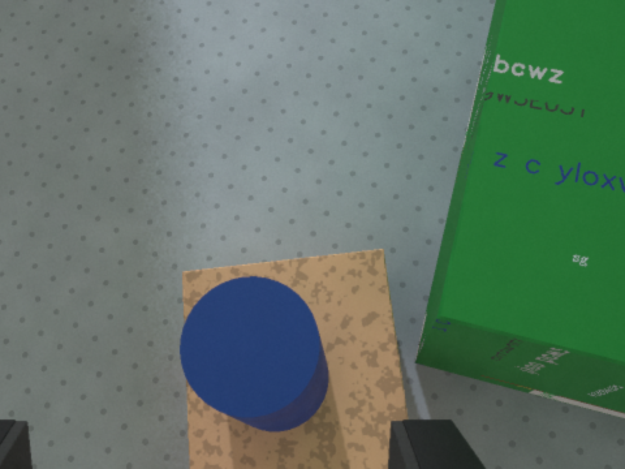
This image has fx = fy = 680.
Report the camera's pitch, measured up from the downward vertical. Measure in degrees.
20 degrees.
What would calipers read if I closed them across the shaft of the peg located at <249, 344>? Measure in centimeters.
3.4 cm.
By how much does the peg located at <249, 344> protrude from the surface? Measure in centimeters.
5.7 cm.
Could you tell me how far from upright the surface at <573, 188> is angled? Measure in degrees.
90 degrees.
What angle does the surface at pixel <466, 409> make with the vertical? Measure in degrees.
90 degrees.
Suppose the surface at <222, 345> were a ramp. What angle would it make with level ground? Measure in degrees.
0 degrees.
